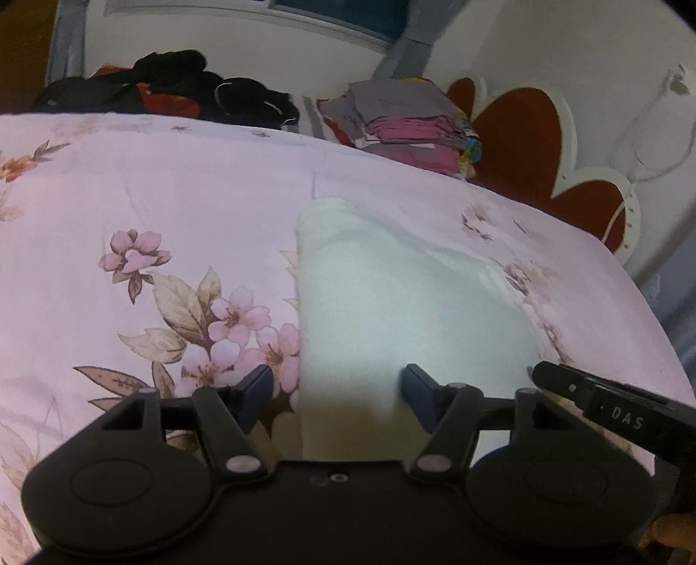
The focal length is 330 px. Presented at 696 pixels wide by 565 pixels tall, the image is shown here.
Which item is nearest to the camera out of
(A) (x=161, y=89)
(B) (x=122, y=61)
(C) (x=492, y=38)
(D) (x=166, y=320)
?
(D) (x=166, y=320)

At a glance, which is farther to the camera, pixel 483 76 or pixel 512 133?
pixel 483 76

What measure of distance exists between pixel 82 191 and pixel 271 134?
0.841 ft

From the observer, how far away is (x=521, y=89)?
1065 millimetres

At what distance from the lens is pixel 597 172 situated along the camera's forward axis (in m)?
0.802

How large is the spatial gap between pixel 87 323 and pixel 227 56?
1.741 m

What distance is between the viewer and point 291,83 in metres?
1.466

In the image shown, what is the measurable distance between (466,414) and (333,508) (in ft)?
0.164

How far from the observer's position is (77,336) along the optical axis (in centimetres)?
13.6

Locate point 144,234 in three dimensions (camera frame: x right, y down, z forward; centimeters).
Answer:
(-14.1, -4.4, 19.9)

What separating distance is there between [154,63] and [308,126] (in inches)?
27.94

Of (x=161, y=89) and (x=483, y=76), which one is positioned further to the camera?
(x=483, y=76)

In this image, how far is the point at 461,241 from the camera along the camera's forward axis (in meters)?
0.361

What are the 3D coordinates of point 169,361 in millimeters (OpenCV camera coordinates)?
(-91, 35, 153)

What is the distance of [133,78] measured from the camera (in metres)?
0.832

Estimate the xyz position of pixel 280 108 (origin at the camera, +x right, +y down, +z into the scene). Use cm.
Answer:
(-21.9, -67.9, 102.7)

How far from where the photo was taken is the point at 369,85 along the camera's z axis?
52.93 inches

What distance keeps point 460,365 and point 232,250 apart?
17.1 centimetres

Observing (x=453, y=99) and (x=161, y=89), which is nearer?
(x=161, y=89)

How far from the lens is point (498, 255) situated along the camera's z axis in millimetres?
379

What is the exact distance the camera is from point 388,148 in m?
1.143

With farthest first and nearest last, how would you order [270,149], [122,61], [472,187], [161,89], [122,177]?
[122,61]
[161,89]
[472,187]
[270,149]
[122,177]

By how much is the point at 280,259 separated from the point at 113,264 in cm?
12.0
